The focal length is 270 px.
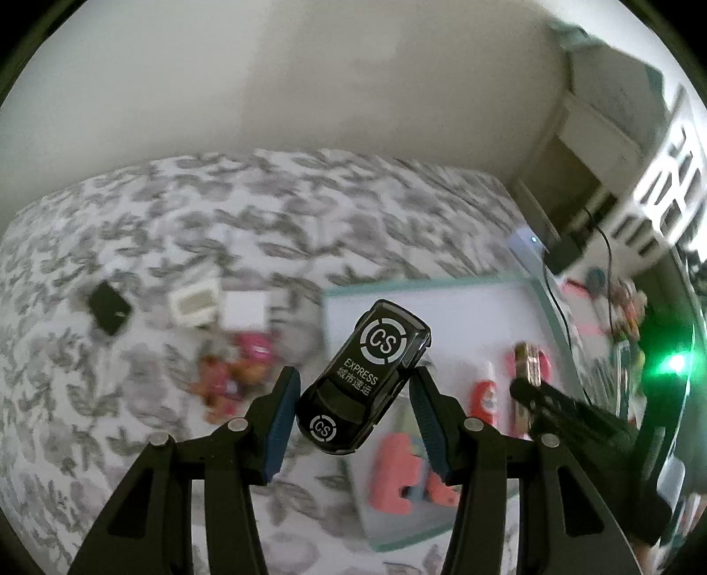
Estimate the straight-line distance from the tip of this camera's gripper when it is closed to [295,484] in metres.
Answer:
0.132

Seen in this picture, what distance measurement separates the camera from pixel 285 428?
88mm

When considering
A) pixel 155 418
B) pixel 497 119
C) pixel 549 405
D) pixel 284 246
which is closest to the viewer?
pixel 549 405

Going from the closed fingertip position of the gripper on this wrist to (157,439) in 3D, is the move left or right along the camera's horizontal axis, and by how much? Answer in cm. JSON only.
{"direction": "left", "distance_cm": 6.3}

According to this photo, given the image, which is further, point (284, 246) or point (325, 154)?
point (325, 154)

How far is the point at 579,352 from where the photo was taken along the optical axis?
0.301 metres

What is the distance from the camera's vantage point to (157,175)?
0.329 meters

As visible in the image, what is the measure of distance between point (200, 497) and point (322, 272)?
0.252m

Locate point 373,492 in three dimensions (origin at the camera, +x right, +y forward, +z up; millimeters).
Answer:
(17, 178, -149)

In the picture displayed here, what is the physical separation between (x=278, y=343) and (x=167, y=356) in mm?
113

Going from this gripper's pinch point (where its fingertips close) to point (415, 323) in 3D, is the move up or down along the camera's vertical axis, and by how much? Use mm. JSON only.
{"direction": "up", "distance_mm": 27}

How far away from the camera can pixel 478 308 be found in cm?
29.6

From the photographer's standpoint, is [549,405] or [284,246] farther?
[284,246]

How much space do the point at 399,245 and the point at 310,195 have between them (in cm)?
13.8

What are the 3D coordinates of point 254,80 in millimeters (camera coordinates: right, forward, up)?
(-159, 309, 365)

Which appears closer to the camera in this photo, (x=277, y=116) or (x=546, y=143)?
(x=277, y=116)

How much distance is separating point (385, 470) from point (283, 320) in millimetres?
162

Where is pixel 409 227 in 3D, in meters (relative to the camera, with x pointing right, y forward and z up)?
(0.076, 0.343, 0.102)

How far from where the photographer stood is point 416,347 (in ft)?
0.334

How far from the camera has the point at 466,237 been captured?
0.357m

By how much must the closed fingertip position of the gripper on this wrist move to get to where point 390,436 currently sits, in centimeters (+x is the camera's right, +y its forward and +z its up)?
(3.1, 7.1, -7.3)

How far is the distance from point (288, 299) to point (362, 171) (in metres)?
0.252

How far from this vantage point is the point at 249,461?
66 mm

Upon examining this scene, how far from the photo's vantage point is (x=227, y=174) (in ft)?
1.134

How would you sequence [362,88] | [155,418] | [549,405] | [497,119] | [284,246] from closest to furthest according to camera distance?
1. [549,405]
2. [155,418]
3. [284,246]
4. [362,88]
5. [497,119]

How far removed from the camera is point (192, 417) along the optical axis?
7.53 inches

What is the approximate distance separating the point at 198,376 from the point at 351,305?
16.2 cm
